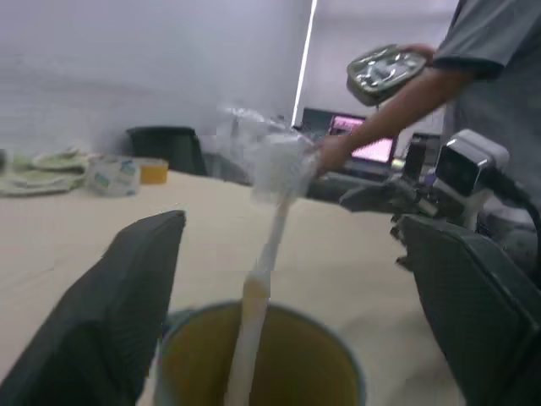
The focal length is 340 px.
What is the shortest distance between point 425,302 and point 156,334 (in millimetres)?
68

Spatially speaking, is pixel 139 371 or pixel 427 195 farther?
pixel 427 195

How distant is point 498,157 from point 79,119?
877mm

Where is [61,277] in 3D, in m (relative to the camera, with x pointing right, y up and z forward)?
(-0.199, -0.070, 0.314)

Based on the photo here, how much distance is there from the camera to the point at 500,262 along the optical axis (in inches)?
2.59

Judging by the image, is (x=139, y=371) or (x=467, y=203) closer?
(x=139, y=371)

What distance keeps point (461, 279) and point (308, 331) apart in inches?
4.12

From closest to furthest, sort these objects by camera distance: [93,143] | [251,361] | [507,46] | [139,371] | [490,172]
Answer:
1. [139,371]
2. [251,361]
3. [490,172]
4. [507,46]
5. [93,143]

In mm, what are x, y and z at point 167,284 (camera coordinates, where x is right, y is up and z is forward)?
(-25, -20, 82)

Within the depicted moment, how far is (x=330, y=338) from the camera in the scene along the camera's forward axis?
15.6 centimetres

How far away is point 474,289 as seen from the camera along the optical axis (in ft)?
0.22

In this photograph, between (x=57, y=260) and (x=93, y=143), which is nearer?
(x=57, y=260)

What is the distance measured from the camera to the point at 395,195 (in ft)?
0.98

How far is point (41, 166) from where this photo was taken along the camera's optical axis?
0.61 metres

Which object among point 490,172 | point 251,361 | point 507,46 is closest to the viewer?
point 251,361

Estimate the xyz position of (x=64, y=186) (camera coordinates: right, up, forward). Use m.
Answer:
(-0.346, 0.029, 0.556)

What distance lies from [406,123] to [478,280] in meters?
0.67

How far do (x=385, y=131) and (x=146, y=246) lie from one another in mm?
667

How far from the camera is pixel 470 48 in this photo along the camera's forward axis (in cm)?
57.6

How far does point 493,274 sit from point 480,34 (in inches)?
26.41

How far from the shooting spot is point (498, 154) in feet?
0.82

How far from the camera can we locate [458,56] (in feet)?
1.91

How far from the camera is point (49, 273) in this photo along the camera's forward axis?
12.40 inches
